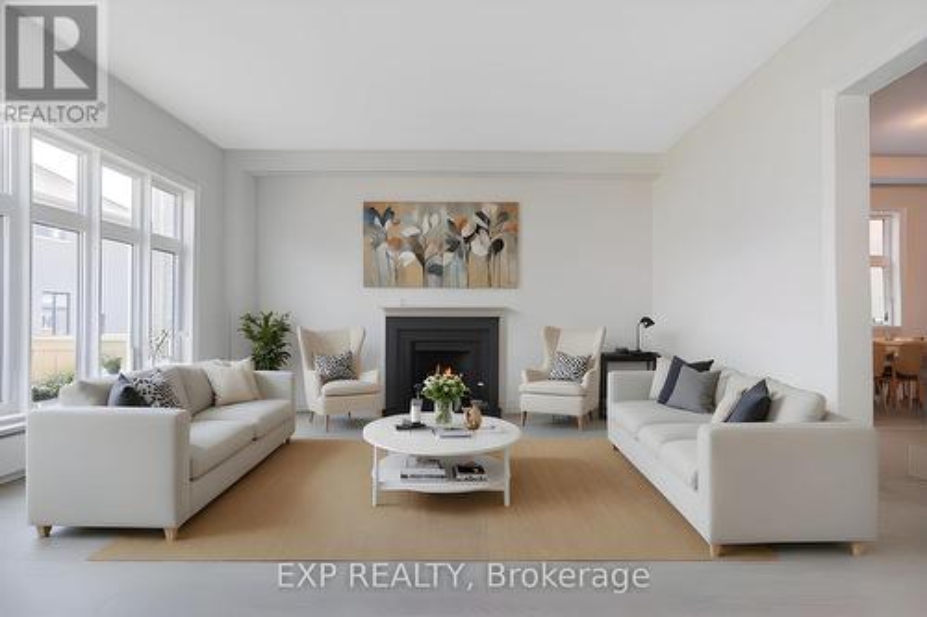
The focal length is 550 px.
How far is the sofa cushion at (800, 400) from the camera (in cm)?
314.5
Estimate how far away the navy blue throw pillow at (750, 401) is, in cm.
324.4
